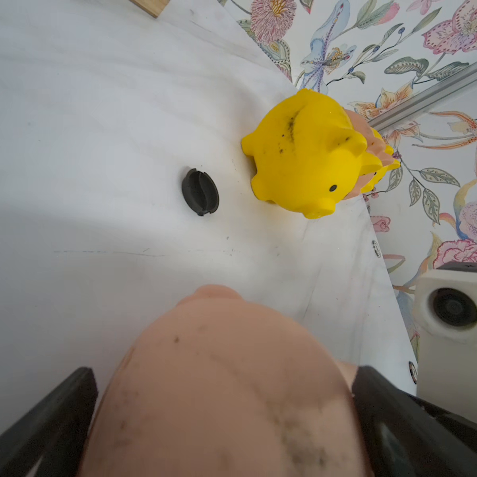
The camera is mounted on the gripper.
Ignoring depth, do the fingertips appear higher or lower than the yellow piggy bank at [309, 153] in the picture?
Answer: Lower.
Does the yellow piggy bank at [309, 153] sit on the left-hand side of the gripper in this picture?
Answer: Nope.
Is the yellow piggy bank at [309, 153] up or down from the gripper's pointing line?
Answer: Up.
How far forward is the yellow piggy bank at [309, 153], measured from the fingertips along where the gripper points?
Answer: 0.172 m.
